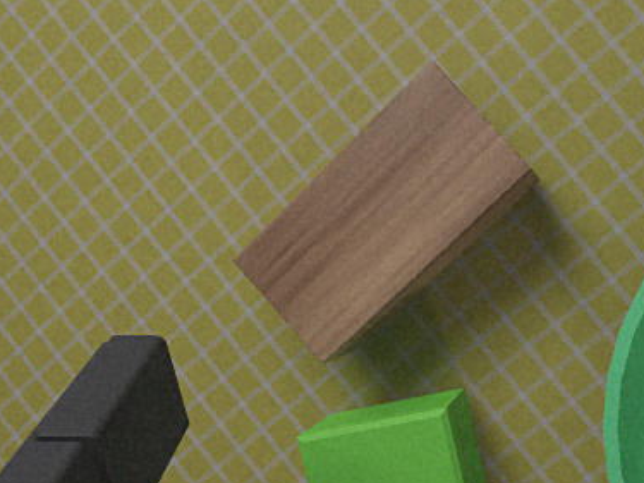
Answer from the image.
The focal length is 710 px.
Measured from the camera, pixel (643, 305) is 14 centimetres away.
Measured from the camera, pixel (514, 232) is 18 centimetres away.
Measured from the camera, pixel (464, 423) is 17 centimetres away.
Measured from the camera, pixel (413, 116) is 16 centimetres away.
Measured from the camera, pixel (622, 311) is 17 centimetres away.
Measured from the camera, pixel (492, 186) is 16 centimetres away.
